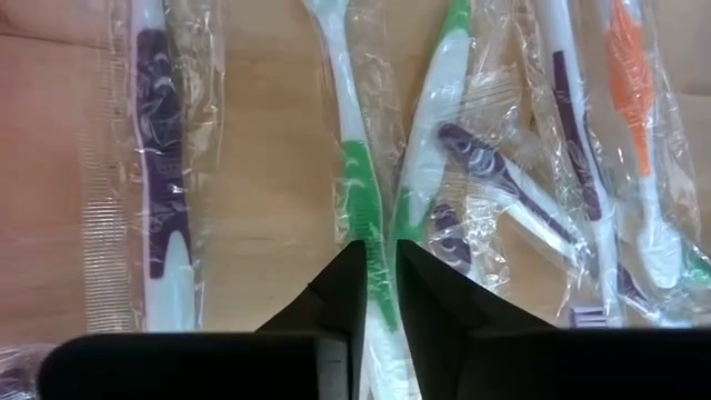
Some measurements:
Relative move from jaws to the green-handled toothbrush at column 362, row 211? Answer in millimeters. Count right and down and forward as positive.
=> -7, -10, +14
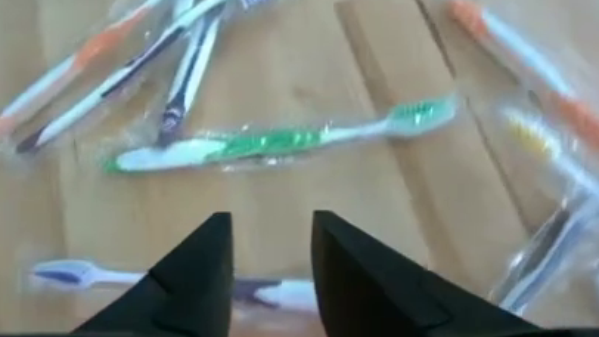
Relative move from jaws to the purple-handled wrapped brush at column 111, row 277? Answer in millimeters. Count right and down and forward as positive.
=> -74, +88, +111
